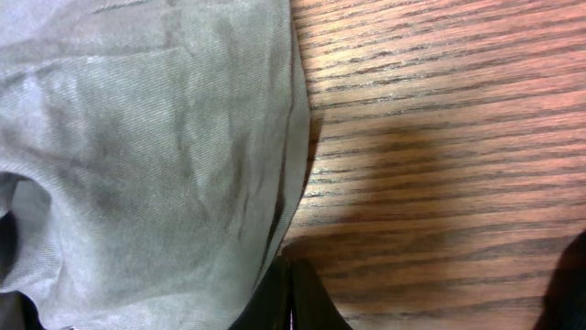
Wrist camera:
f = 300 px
the spot at pixel (214, 275) ↔ the spot at pixel (546, 288) distance (cm): 9.4
depth at the spot at pixel (490, 58) (cm): 8.2
true distance the spot at pixel (501, 170) to the spot at pixel (153, 55) (cm): 9.5
distance the spot at pixel (168, 168) to the spot at pixel (490, 58) (cm): 9.1
the spot at pixel (153, 55) range from camera (cm): 6.7
depth to the spot at pixel (168, 168) (cm): 7.2
estimated depth of the spot at pixel (546, 288) (cm): 8.2
viewer distance to the spot at pixel (139, 70) (cm): 6.6
